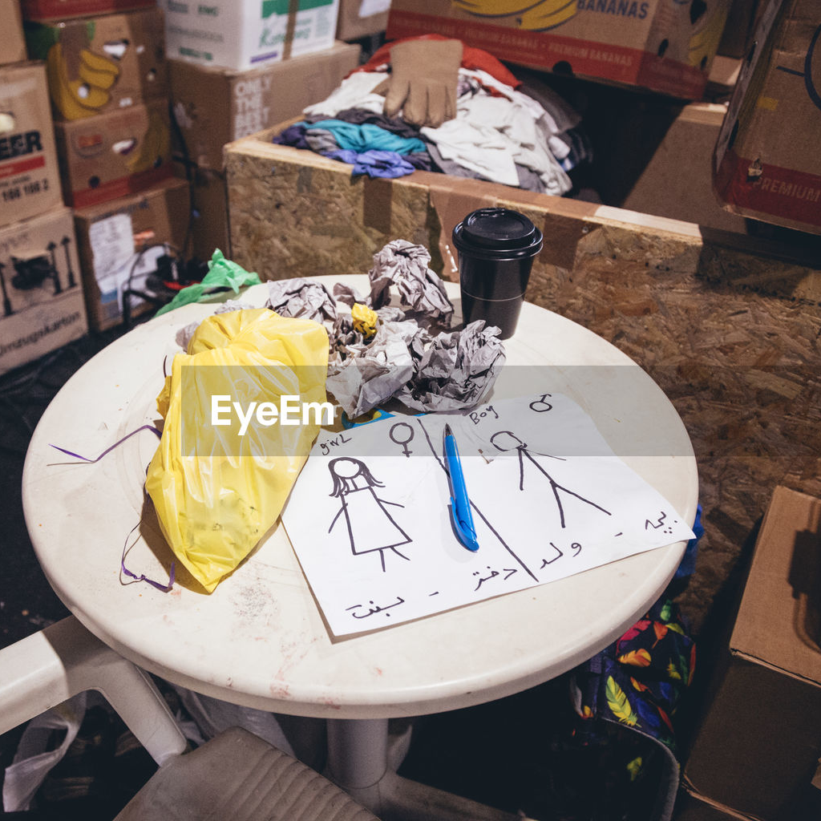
Of the two, the yellow plastic bag at pixel (235,442) and the spot at (580,388), which is closest to the camera? Reply in plain English.
The yellow plastic bag at pixel (235,442) is the nearer one.
Of the two, the black coffee cup and the spot at (636,519), which is closest to the camera? Reply in plain English.
The spot at (636,519) is nearer.
I'd like to know how much farther the spot at (350,193) is than the spot at (802,285) from where the camera is. Report lengths in cm. Reply in plain English.
Around 26.1 cm, I think.
Would you say the blue pen sits under 60 cm away from the camera? Write 1 for yes and 0 for no.
0
For the log: distance between the blue pen at pixel (459,495) and the spot at (802,285)? Report lengths in cm. Reply in plain English.
Just about 60.9 cm.
